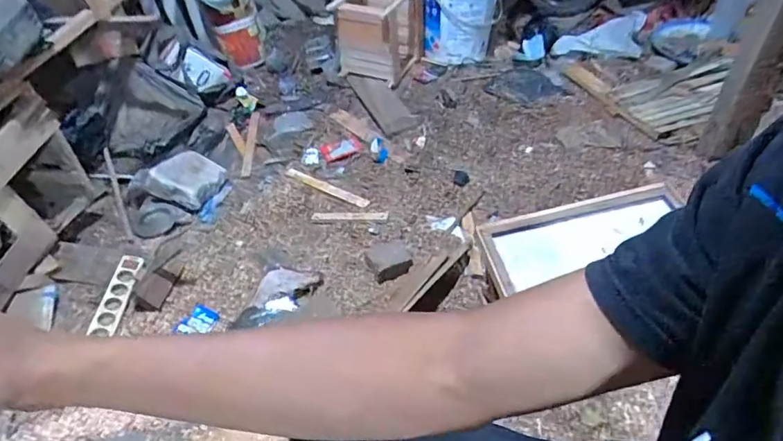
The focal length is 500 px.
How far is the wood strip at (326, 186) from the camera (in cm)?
151.9
